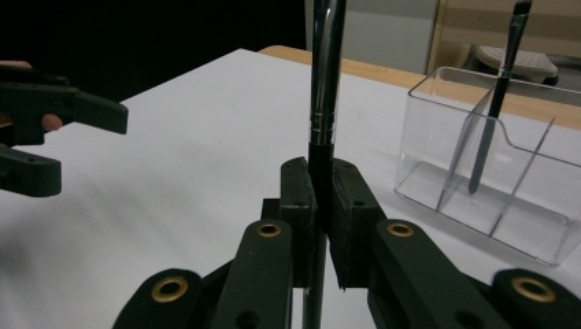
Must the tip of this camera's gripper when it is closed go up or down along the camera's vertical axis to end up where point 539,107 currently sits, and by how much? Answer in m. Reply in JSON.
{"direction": "up", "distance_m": 0.050}

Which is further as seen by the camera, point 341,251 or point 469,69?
point 469,69

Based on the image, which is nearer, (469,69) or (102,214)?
(102,214)

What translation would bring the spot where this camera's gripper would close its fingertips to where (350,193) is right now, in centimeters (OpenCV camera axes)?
(0.8, 0.0, -3.1)

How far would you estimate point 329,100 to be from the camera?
0.083 metres

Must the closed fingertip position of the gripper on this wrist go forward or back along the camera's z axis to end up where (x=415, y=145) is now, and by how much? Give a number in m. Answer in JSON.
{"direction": "forward", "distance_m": 0.120}

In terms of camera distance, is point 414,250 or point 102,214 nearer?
point 414,250

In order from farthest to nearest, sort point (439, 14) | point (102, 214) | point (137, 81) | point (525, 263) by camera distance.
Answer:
point (439, 14), point (137, 81), point (102, 214), point (525, 263)

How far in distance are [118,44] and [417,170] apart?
1.112 metres

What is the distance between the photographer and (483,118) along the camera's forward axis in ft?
0.606

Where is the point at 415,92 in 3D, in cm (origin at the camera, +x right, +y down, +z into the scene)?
(9.5, -5.4, 22.2)

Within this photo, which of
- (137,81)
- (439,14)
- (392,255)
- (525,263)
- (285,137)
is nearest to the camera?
(392,255)

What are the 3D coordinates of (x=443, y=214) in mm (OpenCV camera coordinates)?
(131, 42, 251)

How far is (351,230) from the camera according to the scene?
0.252 feet

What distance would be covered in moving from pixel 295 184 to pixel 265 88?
1.354 ft

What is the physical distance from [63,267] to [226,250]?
14.1cm

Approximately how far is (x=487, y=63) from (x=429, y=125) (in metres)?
1.786

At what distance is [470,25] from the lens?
4.015 feet

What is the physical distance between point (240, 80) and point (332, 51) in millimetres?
459

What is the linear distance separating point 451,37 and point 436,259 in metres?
1.525

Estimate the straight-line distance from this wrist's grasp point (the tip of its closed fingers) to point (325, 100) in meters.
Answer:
0.039

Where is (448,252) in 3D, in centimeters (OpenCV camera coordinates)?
(12.2, 6.7, 22.5)

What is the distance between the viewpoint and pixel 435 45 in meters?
1.330

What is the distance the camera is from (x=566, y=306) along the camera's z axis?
5.1cm

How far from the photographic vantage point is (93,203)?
0.311 metres

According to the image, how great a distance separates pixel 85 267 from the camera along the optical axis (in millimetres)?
249

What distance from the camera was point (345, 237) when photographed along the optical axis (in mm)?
78
